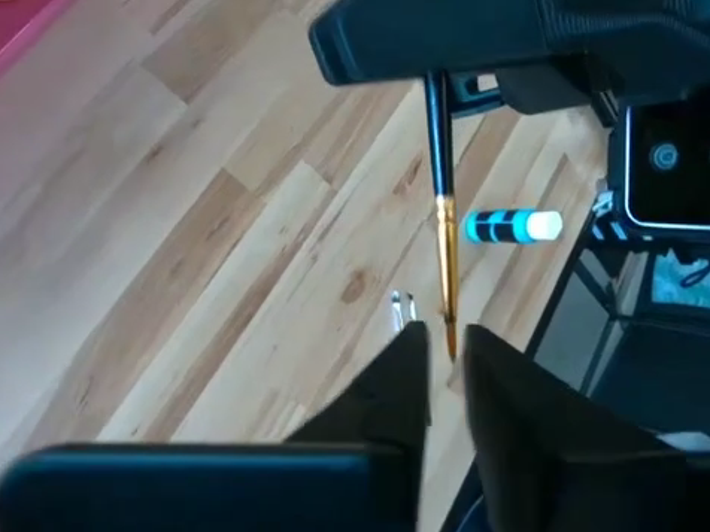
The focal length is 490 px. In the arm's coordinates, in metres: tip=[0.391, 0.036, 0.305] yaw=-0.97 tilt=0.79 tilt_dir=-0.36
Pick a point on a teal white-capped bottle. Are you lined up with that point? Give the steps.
Teal white-capped bottle: pixel (504, 225)
Spot straight below the gripper: (151, 319)
Error right in the picture ~ 0.302 m
Error up in the picture ~ 0.087 m
Picture right, in the arm's axes = (cos(yaw), sin(yaw)) = (cos(-0.97), sin(-0.97)) = (0.565, -0.825)
Picture up, in the arm's axes = (-sin(yaw), cos(yaw)) = (0.825, 0.565)
Move = error right * picture right + error up * picture up = 0.302 * (0.565, -0.825) + 0.087 * (0.825, 0.565) = (0.242, -0.200) m
Goal = tip + move = (0.391, 0.036) + (0.242, -0.200) = (0.633, -0.164) m
Length of the move = sqrt(0.242**2 + (-0.200)**2) = 0.314 m
Lined up (within 0.02 m)? 0.314 >= 0.02, so no
